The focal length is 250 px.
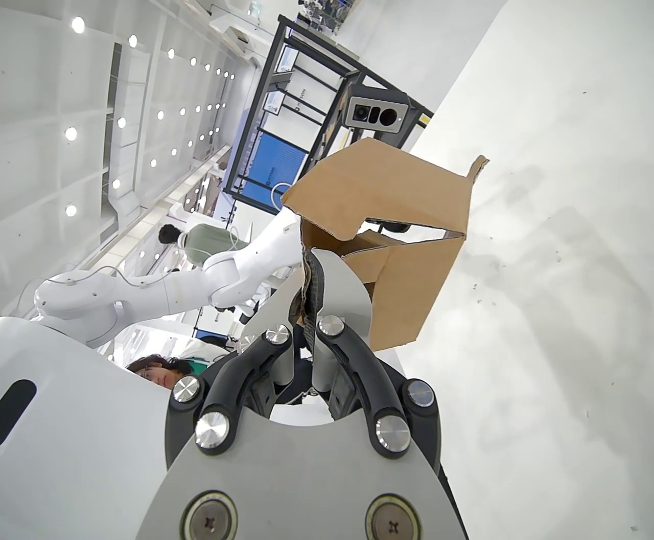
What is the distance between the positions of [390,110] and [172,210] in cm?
587.8

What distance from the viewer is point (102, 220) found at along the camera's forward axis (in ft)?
13.553

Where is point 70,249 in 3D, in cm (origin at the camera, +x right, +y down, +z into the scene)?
(-374.6, -28.5, 369.7)

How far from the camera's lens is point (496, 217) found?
315 mm

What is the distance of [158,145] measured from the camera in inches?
186.55

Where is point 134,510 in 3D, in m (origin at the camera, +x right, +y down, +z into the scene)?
(-0.175, 0.237, 0.225)

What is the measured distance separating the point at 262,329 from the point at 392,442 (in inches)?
2.34

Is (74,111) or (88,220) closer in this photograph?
(74,111)

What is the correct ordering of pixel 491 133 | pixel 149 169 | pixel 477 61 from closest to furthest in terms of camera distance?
pixel 491 133 < pixel 477 61 < pixel 149 169

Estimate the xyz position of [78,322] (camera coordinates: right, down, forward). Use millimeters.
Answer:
(-391, 92, 402)

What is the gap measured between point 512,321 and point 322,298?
0.887ft

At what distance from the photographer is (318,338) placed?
86mm

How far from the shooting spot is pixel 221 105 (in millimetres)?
5803

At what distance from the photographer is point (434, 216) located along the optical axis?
0.154m

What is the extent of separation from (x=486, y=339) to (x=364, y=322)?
0.873 ft

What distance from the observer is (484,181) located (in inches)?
13.64

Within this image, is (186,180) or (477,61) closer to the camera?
(477,61)

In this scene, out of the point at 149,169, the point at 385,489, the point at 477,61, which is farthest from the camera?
the point at 149,169

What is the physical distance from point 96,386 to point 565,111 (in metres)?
0.648

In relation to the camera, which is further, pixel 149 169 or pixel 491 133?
pixel 149 169

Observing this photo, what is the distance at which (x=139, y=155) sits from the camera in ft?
14.201

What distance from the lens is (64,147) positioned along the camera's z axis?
304.0 cm

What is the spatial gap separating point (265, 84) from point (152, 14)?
14.213ft
